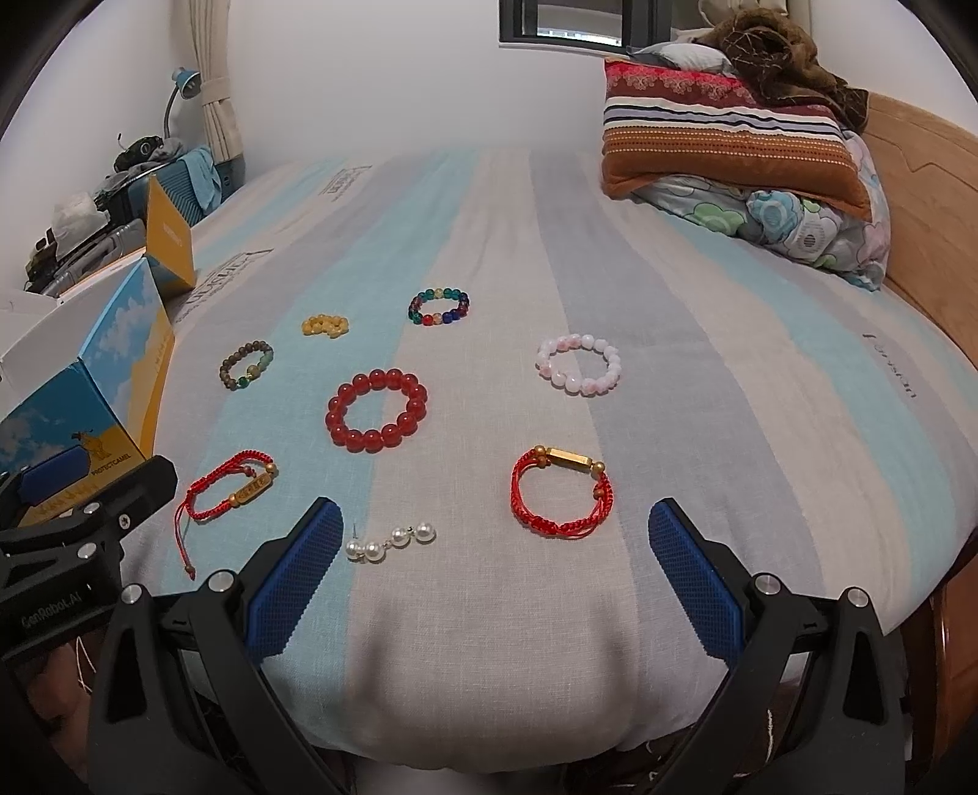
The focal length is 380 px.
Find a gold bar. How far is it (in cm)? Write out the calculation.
Position in the image: (568, 459)
Edges: (546, 453), (590, 466)
Size in the image = sqrt((590 - 546)**2 + (466 - 453)**2) = 46 px
Actual size ~ 2.8 cm
Distance from the camera = focal length * actual size / size in the image = 380 * 2.8 / 46 = 23.1 cm
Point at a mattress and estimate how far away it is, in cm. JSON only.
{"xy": [799, 410], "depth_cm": 26.5}
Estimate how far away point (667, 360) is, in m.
0.310
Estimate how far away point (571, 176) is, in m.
0.881
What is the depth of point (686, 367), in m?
0.305
